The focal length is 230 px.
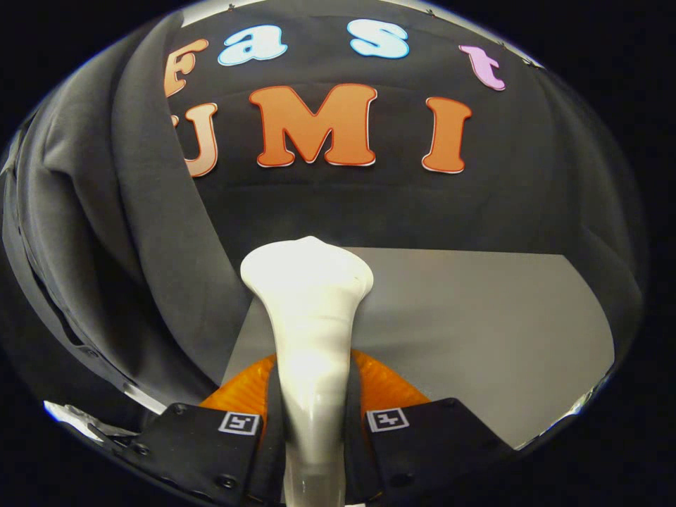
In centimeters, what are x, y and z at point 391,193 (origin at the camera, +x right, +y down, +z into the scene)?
(19.4, -24.5, 79.2)

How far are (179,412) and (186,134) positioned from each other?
940mm

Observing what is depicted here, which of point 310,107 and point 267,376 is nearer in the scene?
point 267,376

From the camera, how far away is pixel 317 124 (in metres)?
0.631

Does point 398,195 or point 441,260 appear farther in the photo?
point 398,195

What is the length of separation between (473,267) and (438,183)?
57.1 cm

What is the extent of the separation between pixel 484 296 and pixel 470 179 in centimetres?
68.1

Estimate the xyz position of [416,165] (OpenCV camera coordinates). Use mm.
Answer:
(277, -350, 714)

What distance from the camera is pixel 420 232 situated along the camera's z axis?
891 millimetres

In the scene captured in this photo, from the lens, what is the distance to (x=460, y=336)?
0.674 ft

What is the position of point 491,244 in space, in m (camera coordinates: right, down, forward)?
(0.717, -0.055, 0.900)

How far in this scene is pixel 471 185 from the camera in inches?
29.22

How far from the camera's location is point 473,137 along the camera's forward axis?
2.036 feet

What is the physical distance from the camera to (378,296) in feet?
0.847

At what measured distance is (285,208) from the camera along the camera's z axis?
83.3 centimetres

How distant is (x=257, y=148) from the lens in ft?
2.218

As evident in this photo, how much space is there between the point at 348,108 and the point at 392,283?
0.653 meters

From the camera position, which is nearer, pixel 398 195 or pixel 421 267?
pixel 421 267

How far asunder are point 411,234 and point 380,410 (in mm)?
889

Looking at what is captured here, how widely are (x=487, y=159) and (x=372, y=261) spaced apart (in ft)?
2.496

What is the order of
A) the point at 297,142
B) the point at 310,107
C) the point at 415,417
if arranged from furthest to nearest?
the point at 297,142, the point at 310,107, the point at 415,417

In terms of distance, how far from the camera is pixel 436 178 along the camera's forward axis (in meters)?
0.740

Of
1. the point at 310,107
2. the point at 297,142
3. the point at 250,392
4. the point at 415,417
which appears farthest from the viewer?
the point at 297,142
